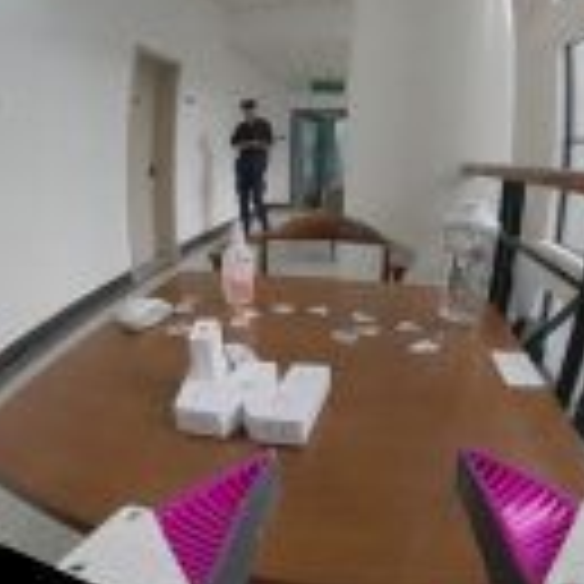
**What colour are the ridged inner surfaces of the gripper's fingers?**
They are magenta.

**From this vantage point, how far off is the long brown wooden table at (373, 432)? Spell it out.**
thirty-eight centimetres

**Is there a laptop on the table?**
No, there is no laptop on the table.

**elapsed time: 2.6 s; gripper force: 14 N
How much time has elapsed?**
2.6 s

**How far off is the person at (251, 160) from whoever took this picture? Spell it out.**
four hundred fifty-four centimetres

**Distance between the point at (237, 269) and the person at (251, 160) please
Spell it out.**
four hundred sixteen centimetres

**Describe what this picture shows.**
A gripper reaches toward a wooden table holding white boxes, bottles and small scattered pieces, while someone in dark clothes stands in the hallway behind it.

